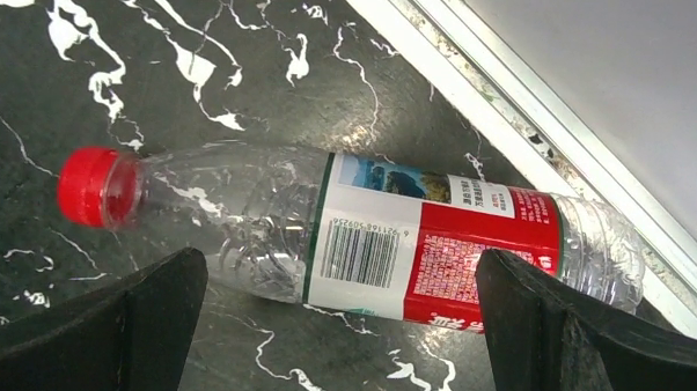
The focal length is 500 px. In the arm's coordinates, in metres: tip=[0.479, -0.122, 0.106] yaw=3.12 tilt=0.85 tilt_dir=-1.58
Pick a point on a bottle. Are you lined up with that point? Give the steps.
Bottle: pixel (340, 231)
Spot straight below the gripper: (343, 248)
Error right in the picture ≈ 0.000 m
Error up in the picture ≈ 0.005 m
Picture right, in the arm's axes = (cos(yaw), sin(yaw)) = (cos(3.12), sin(3.12)) = (-1.000, 0.022)
Picture up, in the arm's axes = (-sin(yaw), cos(yaw)) = (-0.022, -1.000)
Move = error right × picture right + error up × picture up = 0.000 × (-1.000, 0.022) + 0.005 × (-0.022, -1.000) = (0.000, -0.005) m
New position = tip + move = (0.479, -0.122) + (0.000, -0.005) = (0.479, -0.127) m
Distance to move = √(0.000² + (-0.005)²) = 0.005 m
Lined up (within 0.02 m)? 0.005 < 0.02, so yes
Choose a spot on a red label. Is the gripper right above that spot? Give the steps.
Red label: pixel (460, 231)
Spot straight below the gripper: (343, 248)
Error right in the picture ≈ 0.042 m
Error up in the picture ≈ 0.005 m
Picture right, in the arm's axes = (cos(yaw), sin(yaw)) = (cos(3.12), sin(3.12)) = (-1.000, 0.022)
Picture up, in the arm's axes = (-sin(yaw), cos(yaw)) = (-0.022, -1.000)
Move = error right × picture right + error up × picture up = 0.042 × (-1.000, 0.022) + 0.005 × (-0.022, -1.000) = (-0.042, -0.004) m
New position = tip + move = (0.479, -0.122) + (-0.042, -0.004) = (0.437, -0.126) m
Distance to move = √((-0.042)² + (-0.004)²) = 0.042 m
Lined up (within 0.02 m)? 0.042 ≥ 0.02, so no
